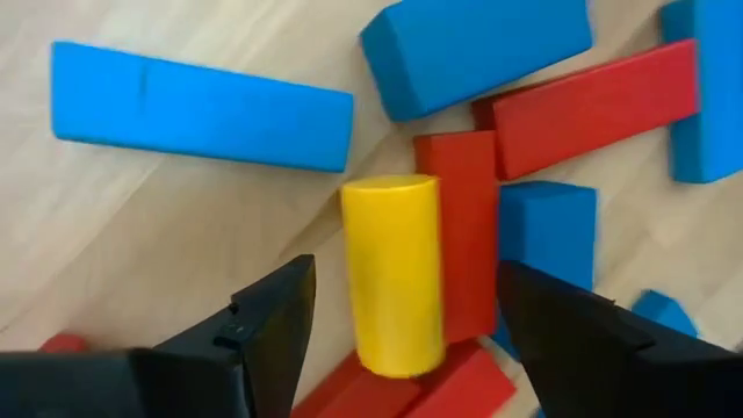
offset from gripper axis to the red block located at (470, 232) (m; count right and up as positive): (+0.023, +0.005)
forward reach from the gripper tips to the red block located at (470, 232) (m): 0.022
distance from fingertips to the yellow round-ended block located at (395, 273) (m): 0.005
